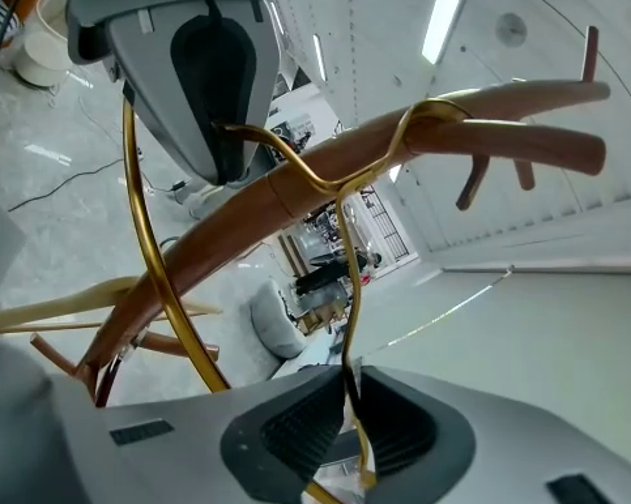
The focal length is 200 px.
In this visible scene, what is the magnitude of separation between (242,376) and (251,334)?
1.613 feet

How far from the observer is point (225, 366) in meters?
1.42

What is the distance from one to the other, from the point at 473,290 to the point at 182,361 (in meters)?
2.53

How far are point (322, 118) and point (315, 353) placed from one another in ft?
22.87

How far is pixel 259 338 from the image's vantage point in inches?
78.46

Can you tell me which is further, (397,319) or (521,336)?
(397,319)

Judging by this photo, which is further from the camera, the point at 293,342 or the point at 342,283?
the point at 342,283

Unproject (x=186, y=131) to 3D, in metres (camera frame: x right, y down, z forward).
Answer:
(-0.065, -0.060, 0.084)

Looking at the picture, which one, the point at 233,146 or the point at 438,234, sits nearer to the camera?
the point at 233,146

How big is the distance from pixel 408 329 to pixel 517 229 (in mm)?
1595

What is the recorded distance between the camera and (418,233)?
4182mm

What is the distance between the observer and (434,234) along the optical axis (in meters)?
3.58

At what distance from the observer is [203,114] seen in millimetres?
87

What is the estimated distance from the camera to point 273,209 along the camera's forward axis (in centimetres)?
13.0

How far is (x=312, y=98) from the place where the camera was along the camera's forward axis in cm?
558.8

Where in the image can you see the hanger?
(355, 289)

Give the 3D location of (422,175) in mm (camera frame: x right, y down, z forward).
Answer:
(1781, -1352, 2962)

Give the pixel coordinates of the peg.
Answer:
[514,140]

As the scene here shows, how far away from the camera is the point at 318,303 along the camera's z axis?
11.752 feet
